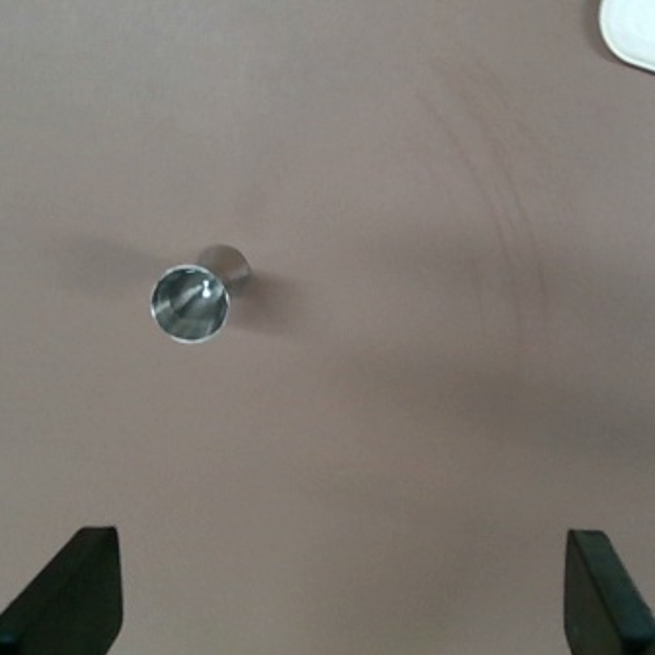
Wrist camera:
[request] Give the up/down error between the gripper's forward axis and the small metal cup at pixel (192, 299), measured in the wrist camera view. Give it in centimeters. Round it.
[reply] 3 cm up
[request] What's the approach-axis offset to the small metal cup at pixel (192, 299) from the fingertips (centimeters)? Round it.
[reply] 31 cm
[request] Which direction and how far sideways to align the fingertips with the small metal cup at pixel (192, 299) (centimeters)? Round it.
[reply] 11 cm to the left
